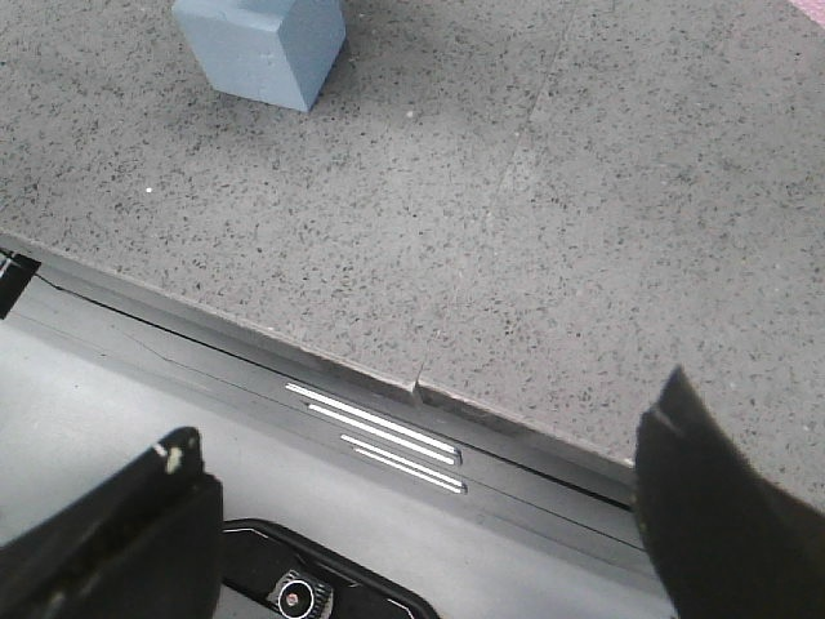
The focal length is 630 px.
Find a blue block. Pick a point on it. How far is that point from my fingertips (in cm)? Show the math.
Where the fingertips would meet: at (424, 468), depth ≈ 11.7 cm
Blue block: at (262, 50), depth ≈ 31.8 cm
Ahead = object depth - fingertip depth = 31.8 - 11.7 = 20.1 cm
Right of the fingertips ≈ -7.6 cm
Down from the fingertips ≈ -15.3 cm
Total distance = √(ahead² + right² + down²) = √(20.1² + (-7.6)² + (-15.3)²) = 26.4 cm
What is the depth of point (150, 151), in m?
0.356
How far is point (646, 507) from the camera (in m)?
0.110
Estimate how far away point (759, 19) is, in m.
0.351
